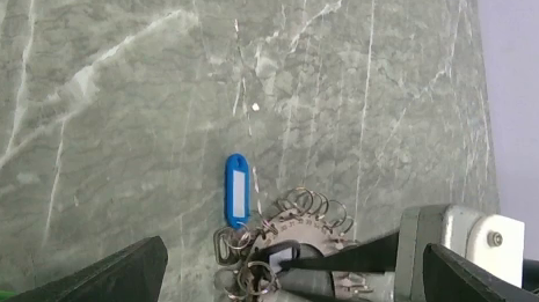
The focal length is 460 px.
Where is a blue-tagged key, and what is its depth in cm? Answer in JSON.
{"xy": [237, 167], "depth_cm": 29.5}
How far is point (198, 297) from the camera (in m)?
0.269
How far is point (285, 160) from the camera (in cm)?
34.1
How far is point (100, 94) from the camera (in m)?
0.229
